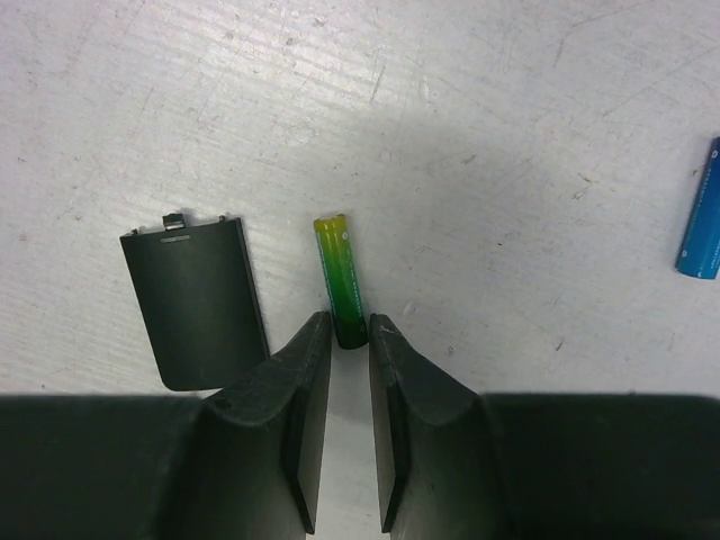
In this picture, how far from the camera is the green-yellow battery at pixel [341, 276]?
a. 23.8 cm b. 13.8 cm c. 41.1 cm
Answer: b.
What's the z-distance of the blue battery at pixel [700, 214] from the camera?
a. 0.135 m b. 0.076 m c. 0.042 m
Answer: a.
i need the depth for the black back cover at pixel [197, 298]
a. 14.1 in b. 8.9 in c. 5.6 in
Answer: c.
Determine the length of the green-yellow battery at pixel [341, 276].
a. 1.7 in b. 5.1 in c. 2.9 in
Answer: a.
